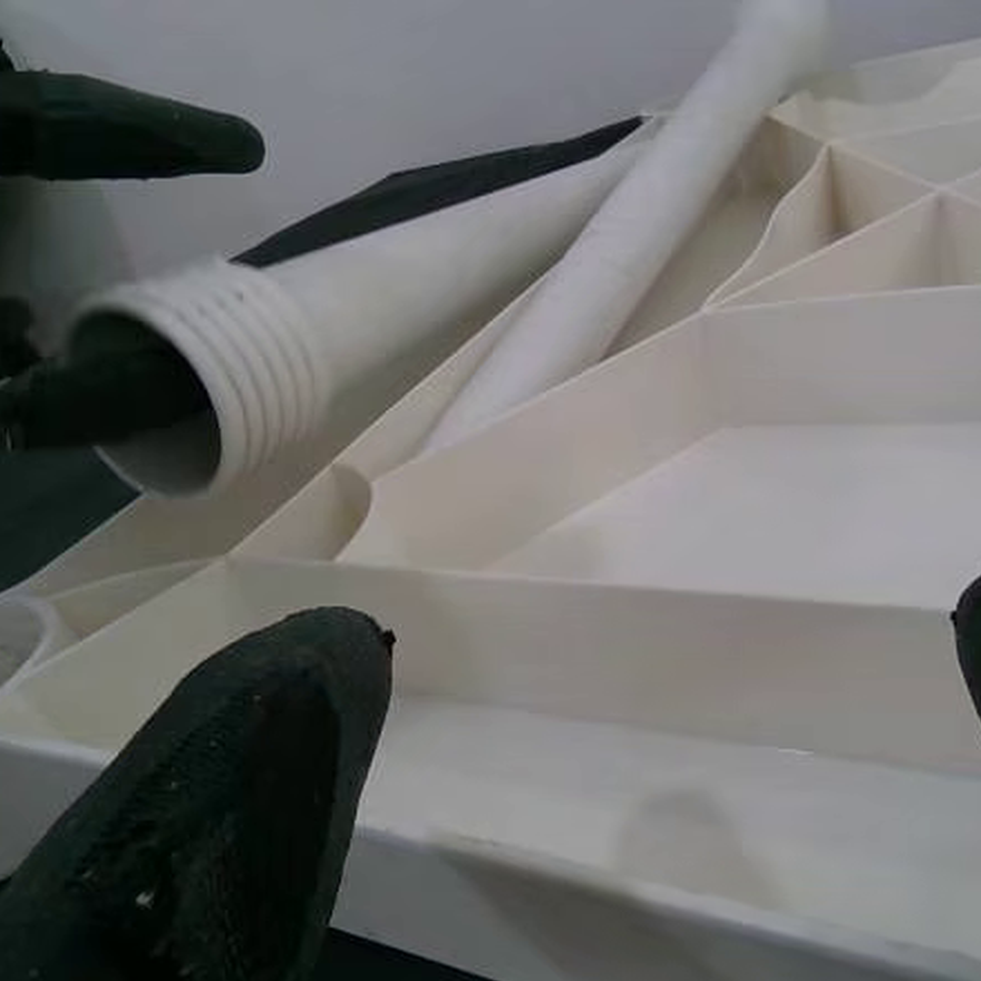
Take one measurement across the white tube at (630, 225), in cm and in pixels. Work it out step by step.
True size ≈ 2.7 cm
Edge pixels: (605, 207), (670, 255)
Size in the image = √((670 - 605)² + (255 - 207)²) = 81 px
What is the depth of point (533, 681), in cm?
18.4
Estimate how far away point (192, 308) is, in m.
0.201
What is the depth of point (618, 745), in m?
0.176
